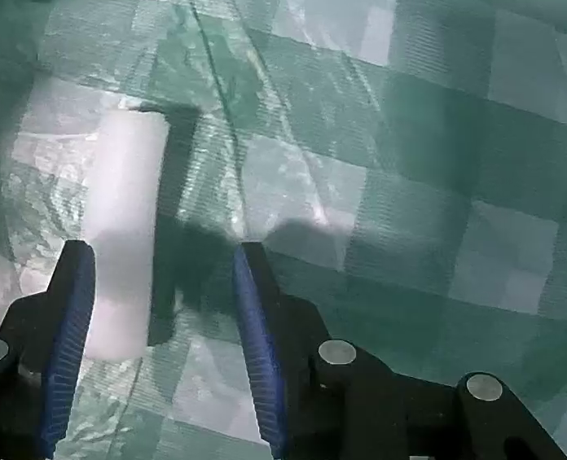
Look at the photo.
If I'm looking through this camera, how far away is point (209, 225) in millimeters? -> 141 millimetres
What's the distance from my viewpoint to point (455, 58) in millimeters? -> 140 millimetres
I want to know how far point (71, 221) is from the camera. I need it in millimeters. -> 138 millimetres
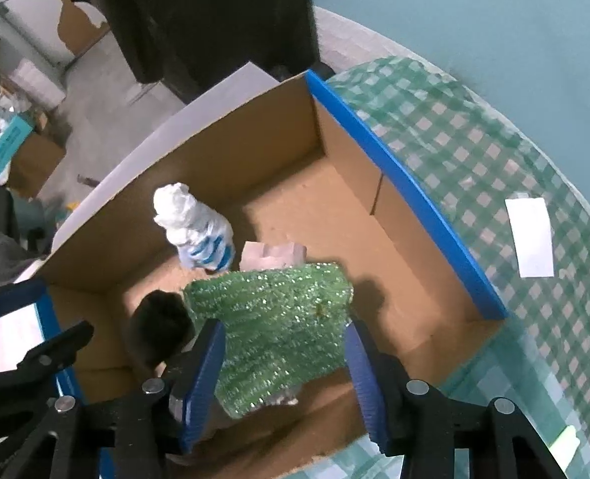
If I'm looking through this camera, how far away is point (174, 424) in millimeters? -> 65 millimetres
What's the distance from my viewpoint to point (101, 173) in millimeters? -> 1275 millimetres
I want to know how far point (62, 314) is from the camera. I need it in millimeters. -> 220 millimetres
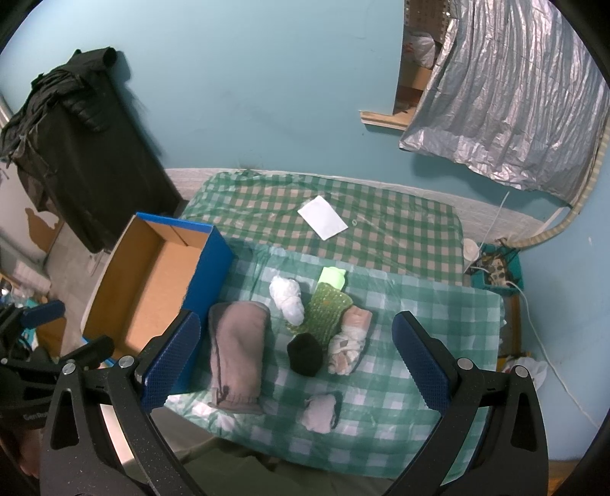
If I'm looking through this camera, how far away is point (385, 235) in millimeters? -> 857 millimetres
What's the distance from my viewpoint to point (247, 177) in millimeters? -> 1019 millimetres
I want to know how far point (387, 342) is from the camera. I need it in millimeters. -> 370 millimetres
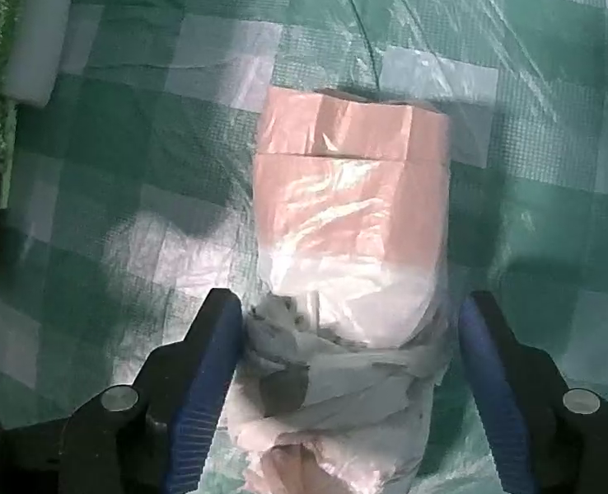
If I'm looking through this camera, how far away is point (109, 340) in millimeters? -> 167 millimetres
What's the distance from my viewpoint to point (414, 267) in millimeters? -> 97 millimetres
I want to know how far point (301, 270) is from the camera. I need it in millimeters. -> 102 millimetres
